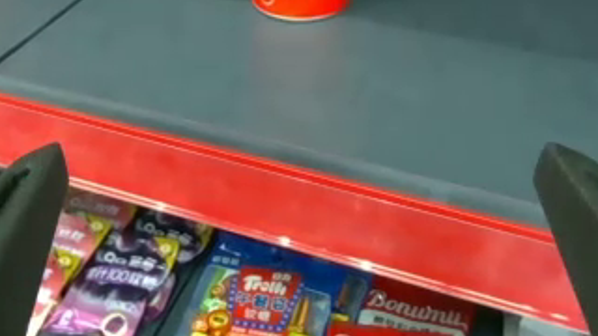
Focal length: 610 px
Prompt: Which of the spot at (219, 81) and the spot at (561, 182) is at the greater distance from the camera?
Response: The spot at (219, 81) is the more distant one.

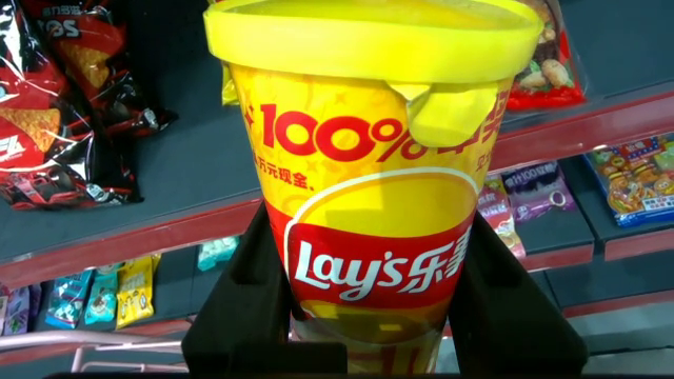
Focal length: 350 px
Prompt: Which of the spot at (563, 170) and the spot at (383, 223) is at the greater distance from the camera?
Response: The spot at (563, 170) is the more distant one.

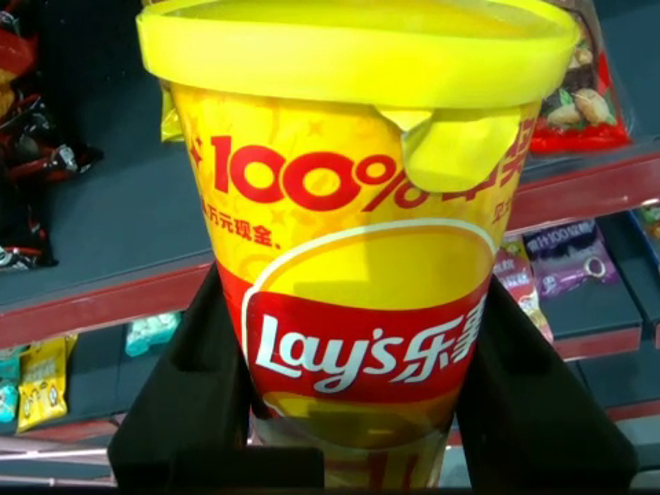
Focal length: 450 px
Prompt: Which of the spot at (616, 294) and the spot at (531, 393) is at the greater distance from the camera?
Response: The spot at (616, 294) is the more distant one.

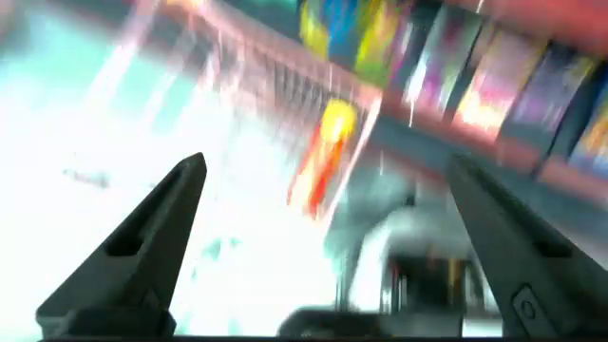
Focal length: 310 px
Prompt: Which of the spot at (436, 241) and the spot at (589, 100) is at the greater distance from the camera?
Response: The spot at (436, 241) is the more distant one.

